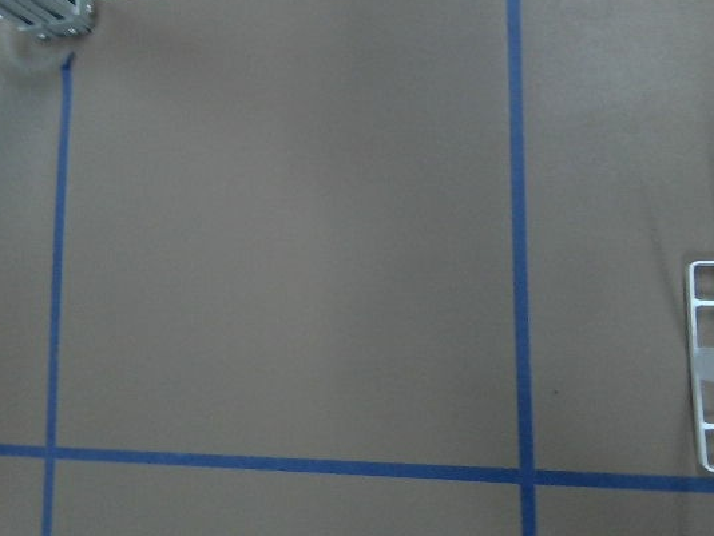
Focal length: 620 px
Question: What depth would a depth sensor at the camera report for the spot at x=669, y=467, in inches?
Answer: 15.4in

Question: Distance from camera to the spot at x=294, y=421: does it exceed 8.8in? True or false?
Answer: true

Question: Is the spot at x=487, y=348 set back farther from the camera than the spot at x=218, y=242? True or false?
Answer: false

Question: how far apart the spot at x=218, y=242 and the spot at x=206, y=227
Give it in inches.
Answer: 0.7in

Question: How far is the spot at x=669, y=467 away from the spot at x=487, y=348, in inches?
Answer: 5.4in

